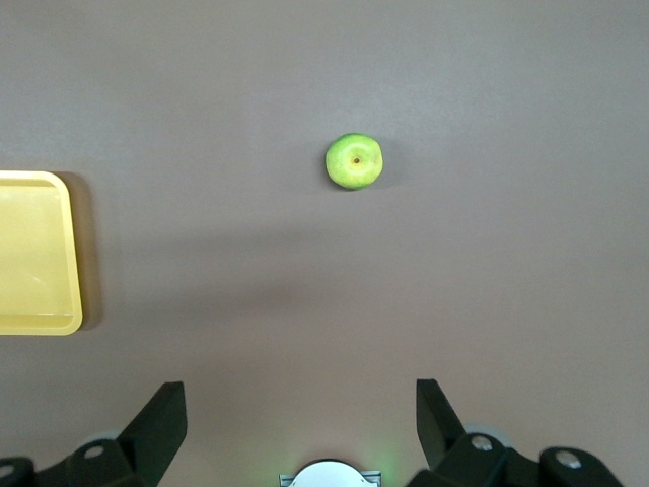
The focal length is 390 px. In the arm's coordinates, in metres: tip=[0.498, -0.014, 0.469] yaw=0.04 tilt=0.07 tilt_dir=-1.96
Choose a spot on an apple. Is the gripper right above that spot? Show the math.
Apple: at (355, 157)
Spot straight below the gripper: (326, 228)
Offset right in the image ≈ 0.042 m
Offset up in the image ≈ 0.107 m
Image right, in the arm's axes = (cos(yaw), sin(yaw)) = (cos(0.04), sin(0.04)) = (0.999, 0.040)
Image up, in the arm's axes = (-sin(yaw), cos(yaw)) = (-0.040, 0.999)
Move = offset right × image right + offset up × image up = 0.042 × (0.999, 0.040) + 0.107 × (-0.040, 0.999) = (0.038, 0.109) m
Goal = tip + move = (0.498, -0.014) + (0.038, 0.109) = (0.536, 0.095) m
Length of the move = √(0.038² + 0.109²) = 0.115 m
Lined up (within 0.02 m)? 0.115 ≥ 0.02, so no
